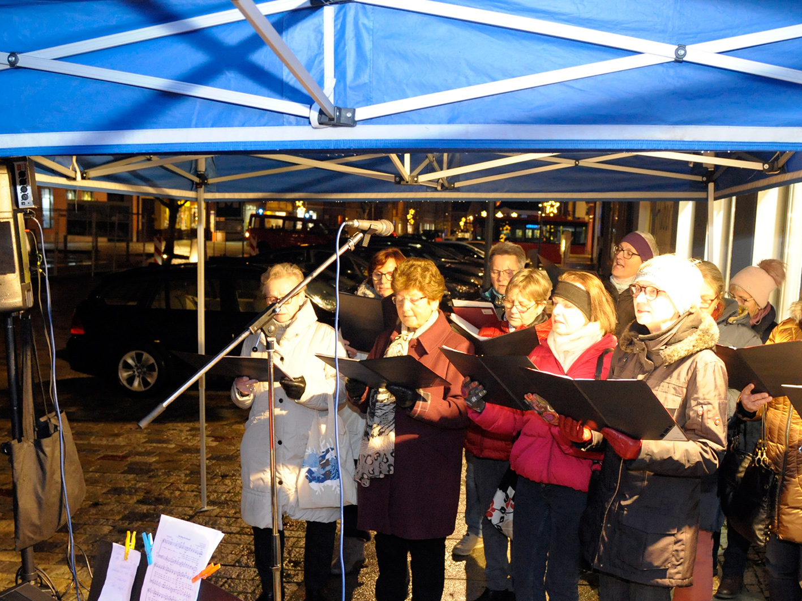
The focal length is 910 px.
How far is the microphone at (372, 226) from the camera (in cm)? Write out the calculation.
Edge pixels: (345, 225), (393, 225)
Real size parallel to the image plane ≈ 16.0 cm
Size in pixels = 393 − 345 = 48 px
Depth = focal length × real size / size in pixels = 910 × 16.0 / 48 = 303.3 cm
